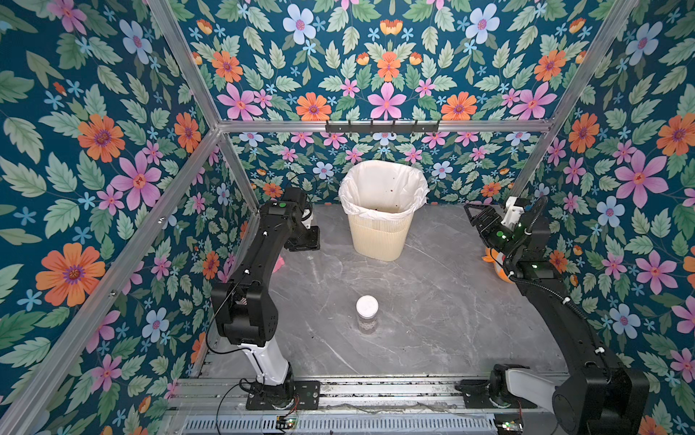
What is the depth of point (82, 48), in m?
0.529
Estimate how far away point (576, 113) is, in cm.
86.6
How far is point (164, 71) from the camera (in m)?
0.737
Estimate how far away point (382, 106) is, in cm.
90.6
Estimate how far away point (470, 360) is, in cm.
81.1
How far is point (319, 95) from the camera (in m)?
0.877
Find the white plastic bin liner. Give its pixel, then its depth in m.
(377, 189), 0.987 m
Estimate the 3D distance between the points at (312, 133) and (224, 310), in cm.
72.3
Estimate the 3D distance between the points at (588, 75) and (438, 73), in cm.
45.3
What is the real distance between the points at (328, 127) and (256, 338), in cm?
71.3
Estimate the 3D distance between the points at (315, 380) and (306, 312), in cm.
22.1
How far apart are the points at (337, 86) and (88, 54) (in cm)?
57.6
